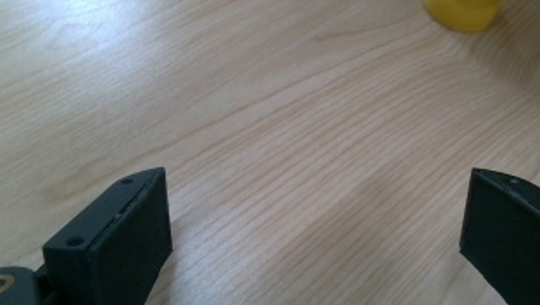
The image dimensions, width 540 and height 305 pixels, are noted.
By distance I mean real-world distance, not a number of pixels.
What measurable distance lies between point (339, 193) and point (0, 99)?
117mm

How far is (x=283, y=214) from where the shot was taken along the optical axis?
0.386ft

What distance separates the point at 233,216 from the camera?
11.5cm

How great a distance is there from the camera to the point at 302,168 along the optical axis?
0.417ft

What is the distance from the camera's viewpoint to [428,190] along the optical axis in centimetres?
12.8

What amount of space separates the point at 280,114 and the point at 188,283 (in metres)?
0.066

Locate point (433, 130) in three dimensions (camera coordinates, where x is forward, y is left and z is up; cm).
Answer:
(14.3, -6.3, 0.9)

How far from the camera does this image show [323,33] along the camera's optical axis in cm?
16.4

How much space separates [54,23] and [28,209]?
0.078 metres

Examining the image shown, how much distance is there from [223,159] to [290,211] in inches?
1.12

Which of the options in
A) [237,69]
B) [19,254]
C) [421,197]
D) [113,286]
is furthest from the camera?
[237,69]

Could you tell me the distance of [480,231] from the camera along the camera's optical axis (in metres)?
0.088

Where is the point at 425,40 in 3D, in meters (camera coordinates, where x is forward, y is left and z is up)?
(0.170, -0.071, 0.051)

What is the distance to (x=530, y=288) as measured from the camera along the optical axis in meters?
0.072

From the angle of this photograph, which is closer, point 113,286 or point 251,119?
point 113,286

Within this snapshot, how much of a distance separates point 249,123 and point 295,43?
46 millimetres

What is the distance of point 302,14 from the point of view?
16.9 cm

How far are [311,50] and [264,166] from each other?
0.059 m

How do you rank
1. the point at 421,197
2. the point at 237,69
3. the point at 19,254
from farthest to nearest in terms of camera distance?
the point at 237,69, the point at 421,197, the point at 19,254

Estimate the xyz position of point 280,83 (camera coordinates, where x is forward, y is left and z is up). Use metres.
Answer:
(0.146, -0.004, 0.026)

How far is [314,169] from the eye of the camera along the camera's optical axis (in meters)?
0.127

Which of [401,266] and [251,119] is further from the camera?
[251,119]

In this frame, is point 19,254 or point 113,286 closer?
point 113,286
